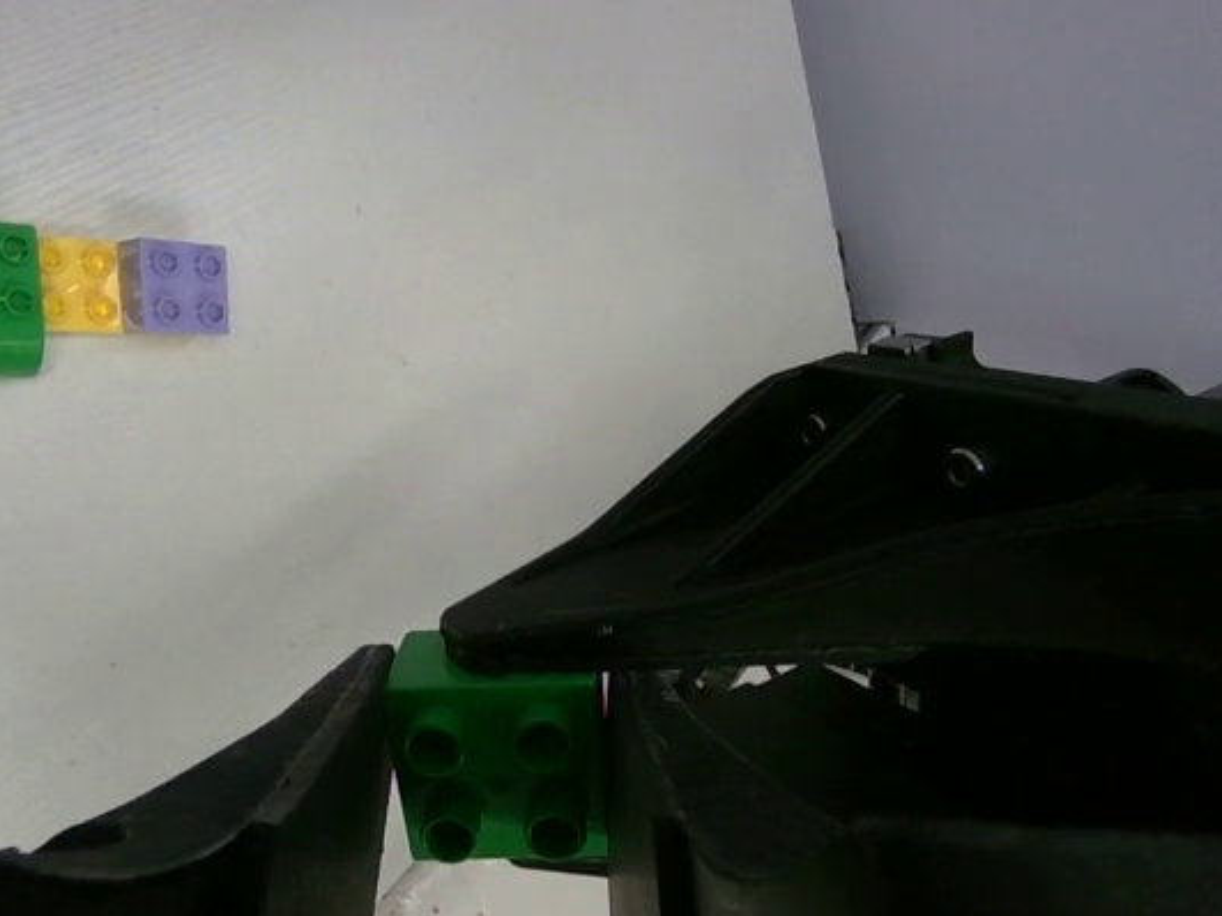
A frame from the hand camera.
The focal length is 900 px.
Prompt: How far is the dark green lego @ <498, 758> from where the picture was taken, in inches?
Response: It's 5 in away.

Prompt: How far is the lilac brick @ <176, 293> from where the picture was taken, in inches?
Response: It's 12 in away.

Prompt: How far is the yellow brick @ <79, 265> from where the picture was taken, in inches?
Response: It's 12 in away.

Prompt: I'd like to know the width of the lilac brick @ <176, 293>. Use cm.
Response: Close to 3 cm.

